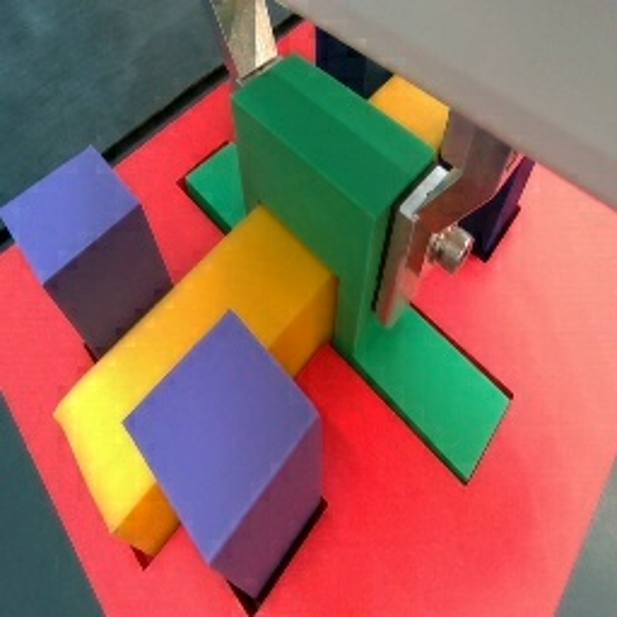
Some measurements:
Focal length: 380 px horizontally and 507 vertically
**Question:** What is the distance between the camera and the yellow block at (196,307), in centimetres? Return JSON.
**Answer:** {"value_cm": 12.2}

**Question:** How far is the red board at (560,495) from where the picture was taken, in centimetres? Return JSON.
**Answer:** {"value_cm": 12.1}

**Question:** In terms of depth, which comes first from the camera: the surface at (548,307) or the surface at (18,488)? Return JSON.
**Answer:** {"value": "surface at (548,307)"}

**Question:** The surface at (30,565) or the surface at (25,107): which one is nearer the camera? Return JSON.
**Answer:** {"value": "surface at (30,565)"}

